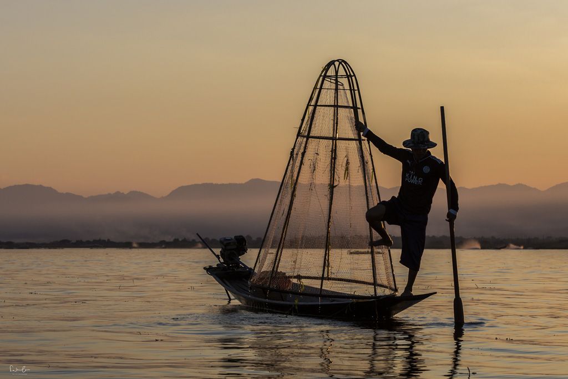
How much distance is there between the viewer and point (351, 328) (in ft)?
64.0

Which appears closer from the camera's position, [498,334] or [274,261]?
[498,334]

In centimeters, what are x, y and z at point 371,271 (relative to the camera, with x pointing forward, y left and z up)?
(2217, -223, -208)

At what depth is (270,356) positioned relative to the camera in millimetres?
15258

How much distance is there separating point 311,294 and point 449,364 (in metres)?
7.47

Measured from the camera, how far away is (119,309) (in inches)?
989

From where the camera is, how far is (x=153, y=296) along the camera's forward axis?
3112 centimetres

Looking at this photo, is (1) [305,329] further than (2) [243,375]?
Yes

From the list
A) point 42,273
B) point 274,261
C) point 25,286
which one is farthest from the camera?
point 42,273

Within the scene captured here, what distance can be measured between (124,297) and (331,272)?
10137 mm

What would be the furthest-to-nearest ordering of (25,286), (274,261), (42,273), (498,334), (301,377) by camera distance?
(42,273) → (25,286) → (274,261) → (498,334) → (301,377)

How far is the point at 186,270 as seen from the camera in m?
57.8

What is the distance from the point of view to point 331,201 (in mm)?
22094

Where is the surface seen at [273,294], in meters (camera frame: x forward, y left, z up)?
(22.91, 0.28, -2.76)

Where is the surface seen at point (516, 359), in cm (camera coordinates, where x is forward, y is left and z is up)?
(1519, -403, -295)

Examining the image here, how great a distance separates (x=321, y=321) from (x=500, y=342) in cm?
481

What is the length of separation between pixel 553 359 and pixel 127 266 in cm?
5440

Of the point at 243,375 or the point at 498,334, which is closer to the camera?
the point at 243,375

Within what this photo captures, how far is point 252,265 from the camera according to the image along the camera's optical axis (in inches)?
2591

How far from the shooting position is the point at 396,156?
1892 cm

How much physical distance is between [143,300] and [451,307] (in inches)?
397

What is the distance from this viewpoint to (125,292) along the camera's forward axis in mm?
33125

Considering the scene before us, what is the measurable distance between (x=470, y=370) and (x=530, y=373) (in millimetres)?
919
